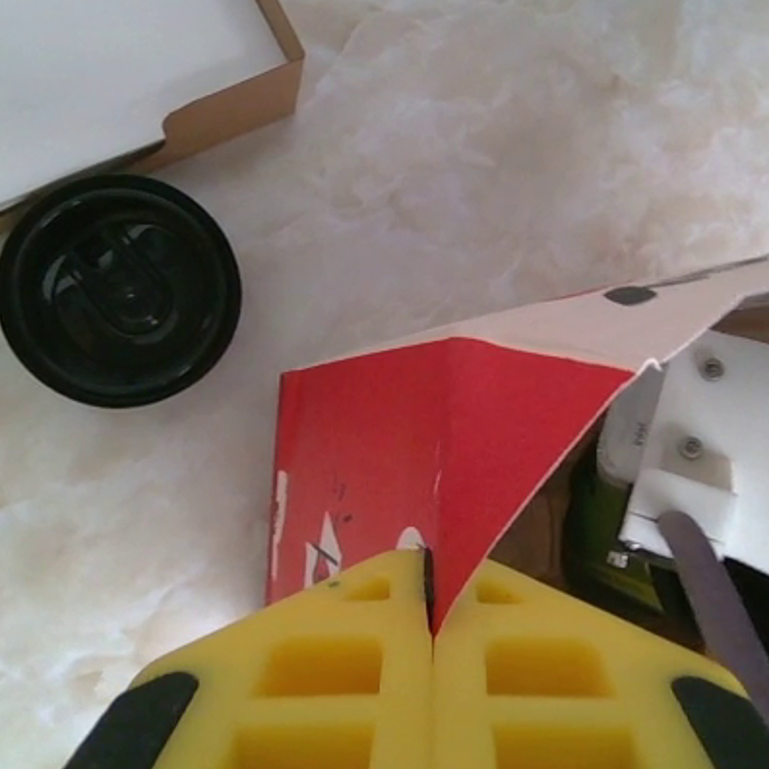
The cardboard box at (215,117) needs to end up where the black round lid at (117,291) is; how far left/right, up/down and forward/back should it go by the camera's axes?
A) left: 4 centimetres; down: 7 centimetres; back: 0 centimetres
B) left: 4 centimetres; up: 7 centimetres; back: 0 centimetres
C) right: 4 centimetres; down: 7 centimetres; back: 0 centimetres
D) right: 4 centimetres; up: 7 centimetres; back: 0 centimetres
A) left: 4 centimetres; down: 7 centimetres; back: 0 centimetres
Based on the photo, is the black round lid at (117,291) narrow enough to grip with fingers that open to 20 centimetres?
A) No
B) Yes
B) Yes
